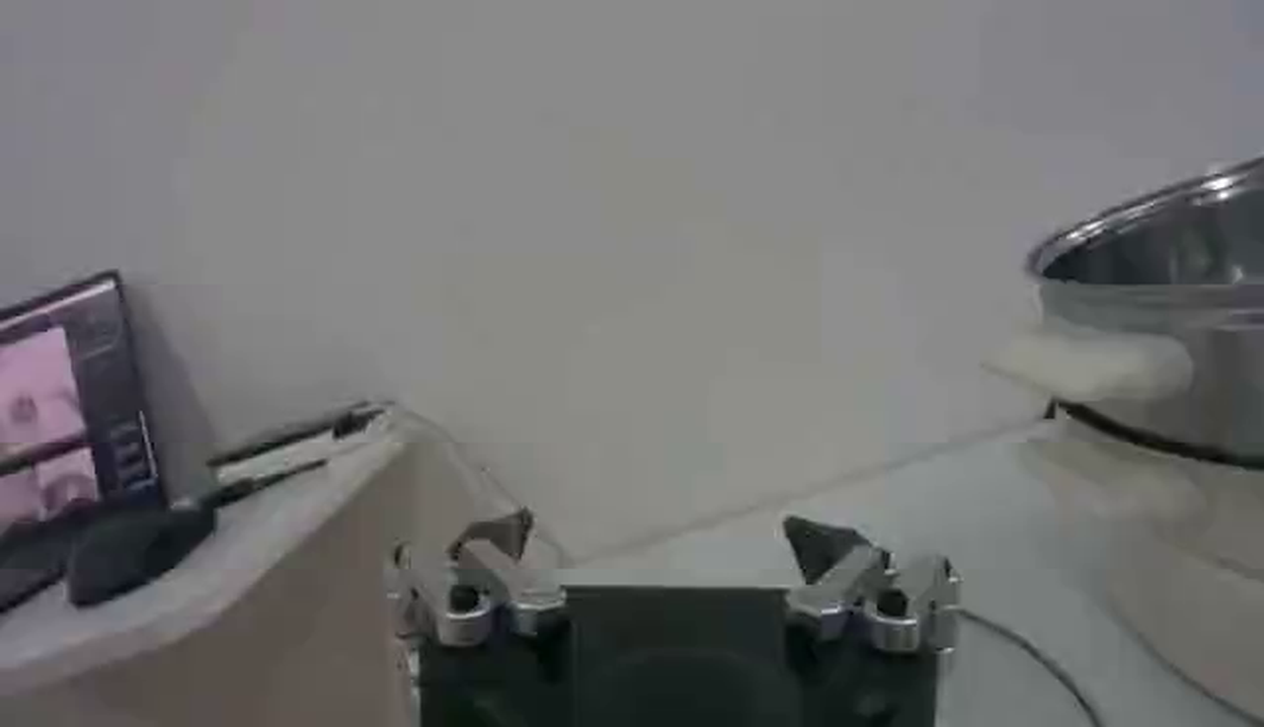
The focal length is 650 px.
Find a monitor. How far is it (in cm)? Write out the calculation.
Position in the image: (76, 447)
Endpoints: (40, 297), (80, 506)
Span in pixels = √((80 - 40)² + (506 - 297)²) = 213 px
True span ≈ 22.4 cm
Distance from the camera = focal length × true span / span in pixels = 650 × 22.4 / 213 = 68.4 cm
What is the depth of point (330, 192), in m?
0.645
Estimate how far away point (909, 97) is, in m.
0.577
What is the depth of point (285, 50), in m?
0.616
